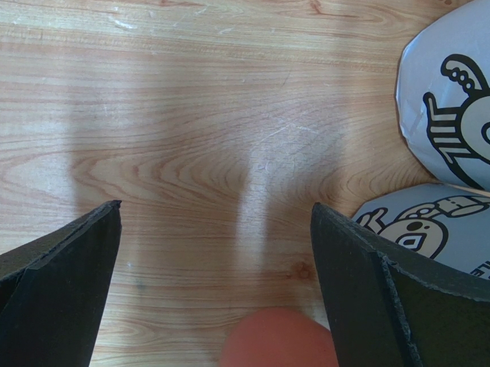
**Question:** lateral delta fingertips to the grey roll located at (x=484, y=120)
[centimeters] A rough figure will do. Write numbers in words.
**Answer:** Right: eleven centimetres.

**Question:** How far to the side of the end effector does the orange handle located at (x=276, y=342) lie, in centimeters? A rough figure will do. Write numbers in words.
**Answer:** Right: three centimetres.

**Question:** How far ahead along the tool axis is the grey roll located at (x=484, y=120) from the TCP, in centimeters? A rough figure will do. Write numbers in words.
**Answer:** Three centimetres.

